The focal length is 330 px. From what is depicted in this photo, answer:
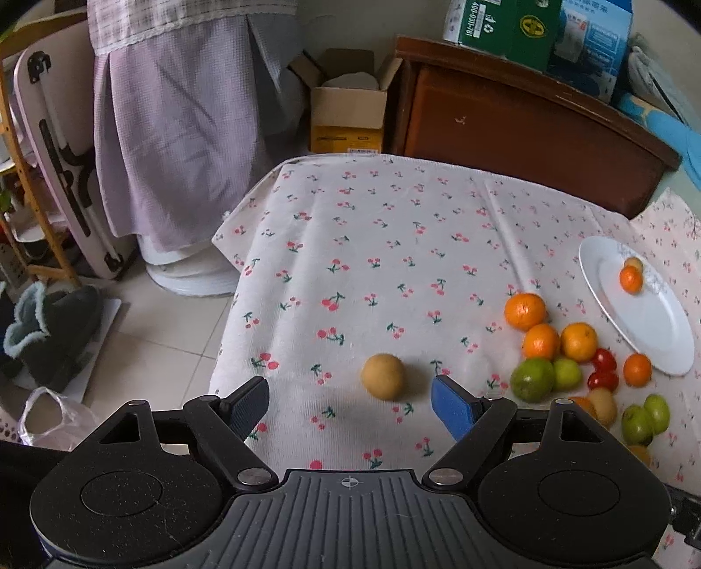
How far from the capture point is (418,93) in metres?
0.335

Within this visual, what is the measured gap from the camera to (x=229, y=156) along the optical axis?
0.446 metres

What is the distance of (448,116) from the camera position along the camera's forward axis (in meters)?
0.350

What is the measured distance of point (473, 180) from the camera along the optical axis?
0.378 m

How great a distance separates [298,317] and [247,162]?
1.165ft

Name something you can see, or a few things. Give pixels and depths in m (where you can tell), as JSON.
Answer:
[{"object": "plastic bag", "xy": [48, 420]}, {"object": "small tan fruit", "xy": [382, 377], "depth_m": 0.175}, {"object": "brown wooden cabinet", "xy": [526, 131], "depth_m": 0.343}, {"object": "cardboard box", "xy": [348, 110], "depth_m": 0.464}]

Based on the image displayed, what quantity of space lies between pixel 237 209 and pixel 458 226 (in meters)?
0.271

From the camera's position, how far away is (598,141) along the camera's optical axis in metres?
0.321

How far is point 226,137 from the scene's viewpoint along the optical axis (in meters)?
0.424

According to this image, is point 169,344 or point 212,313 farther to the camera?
point 212,313

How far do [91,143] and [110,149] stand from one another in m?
0.102

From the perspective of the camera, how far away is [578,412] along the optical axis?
0.258 feet

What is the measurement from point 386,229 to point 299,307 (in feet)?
0.401

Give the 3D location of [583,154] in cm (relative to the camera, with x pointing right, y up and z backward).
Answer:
(33.2, 21.3, -34.4)

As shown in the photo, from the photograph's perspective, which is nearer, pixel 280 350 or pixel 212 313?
pixel 280 350

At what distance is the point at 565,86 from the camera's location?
26.9cm

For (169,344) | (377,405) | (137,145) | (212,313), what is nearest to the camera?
(377,405)

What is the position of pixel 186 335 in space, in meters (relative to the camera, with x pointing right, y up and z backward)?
(-0.320, -0.063, -0.575)
